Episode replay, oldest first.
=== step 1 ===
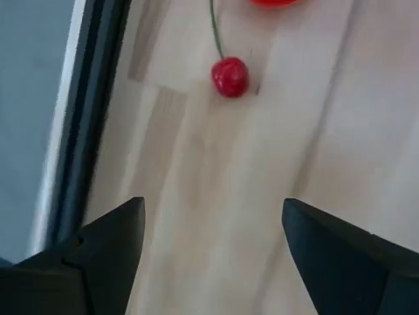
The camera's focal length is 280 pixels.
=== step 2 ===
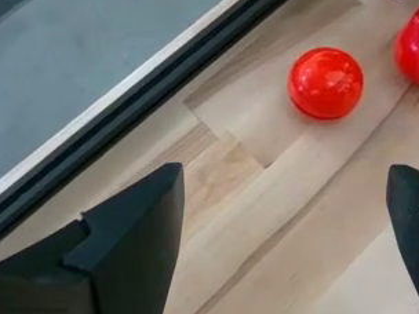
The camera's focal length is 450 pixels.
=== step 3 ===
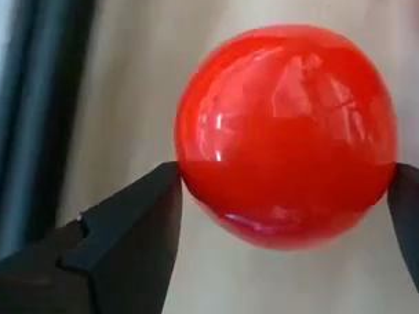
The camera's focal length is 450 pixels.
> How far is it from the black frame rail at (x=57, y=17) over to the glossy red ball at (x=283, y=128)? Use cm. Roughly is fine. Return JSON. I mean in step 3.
{"answer_cm": 9}
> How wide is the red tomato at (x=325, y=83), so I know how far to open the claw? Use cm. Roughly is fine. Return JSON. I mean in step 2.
{"answer_cm": 5}
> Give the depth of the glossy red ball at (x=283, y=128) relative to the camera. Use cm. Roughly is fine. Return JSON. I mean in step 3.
{"answer_cm": 9}
